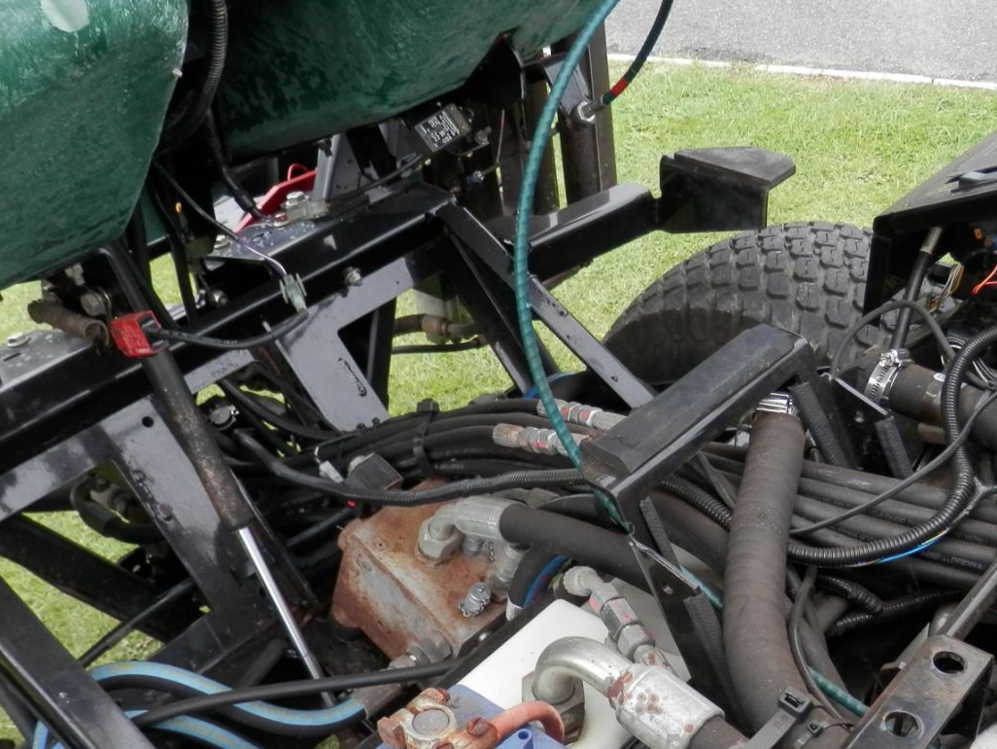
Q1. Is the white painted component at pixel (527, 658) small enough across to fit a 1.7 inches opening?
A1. no

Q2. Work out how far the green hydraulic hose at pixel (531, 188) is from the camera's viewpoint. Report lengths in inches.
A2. 45.4

